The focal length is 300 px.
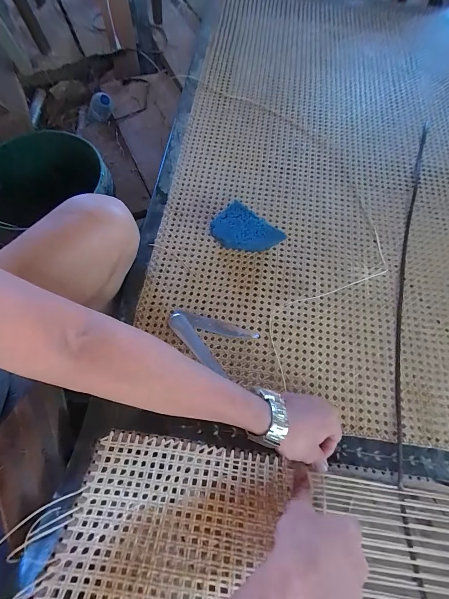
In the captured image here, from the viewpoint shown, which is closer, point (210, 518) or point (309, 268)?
point (210, 518)

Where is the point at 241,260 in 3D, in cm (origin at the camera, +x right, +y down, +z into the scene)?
(3.2, -7.2, 54.7)

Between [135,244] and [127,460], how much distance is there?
314 millimetres

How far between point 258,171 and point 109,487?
606 mm

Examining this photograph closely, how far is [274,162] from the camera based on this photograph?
631mm

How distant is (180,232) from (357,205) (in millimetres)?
361

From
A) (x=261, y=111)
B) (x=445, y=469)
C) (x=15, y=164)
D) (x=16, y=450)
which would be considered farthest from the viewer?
(x=15, y=164)

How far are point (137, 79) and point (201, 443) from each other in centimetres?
149.1

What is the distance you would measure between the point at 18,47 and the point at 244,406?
168.0 cm

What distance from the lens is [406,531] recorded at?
38.1 cm

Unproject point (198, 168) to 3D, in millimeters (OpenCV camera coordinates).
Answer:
(-54, -274, 624)

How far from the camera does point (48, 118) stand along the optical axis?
133.2cm

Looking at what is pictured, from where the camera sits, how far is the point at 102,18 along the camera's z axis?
4.575 feet

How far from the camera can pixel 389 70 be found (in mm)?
774

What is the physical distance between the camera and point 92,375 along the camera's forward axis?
0.287m

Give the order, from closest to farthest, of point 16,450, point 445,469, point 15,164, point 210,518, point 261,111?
point 210,518 < point 445,469 < point 16,450 < point 261,111 < point 15,164

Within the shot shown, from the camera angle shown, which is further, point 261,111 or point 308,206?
point 261,111

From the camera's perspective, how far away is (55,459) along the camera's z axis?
0.622 meters

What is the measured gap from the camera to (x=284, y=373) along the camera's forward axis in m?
0.471

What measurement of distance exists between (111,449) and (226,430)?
16.6cm

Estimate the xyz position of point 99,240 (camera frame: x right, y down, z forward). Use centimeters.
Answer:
(-17.1, -8.0, 40.7)

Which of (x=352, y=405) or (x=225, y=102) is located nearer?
(x=352, y=405)

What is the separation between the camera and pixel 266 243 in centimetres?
52.0
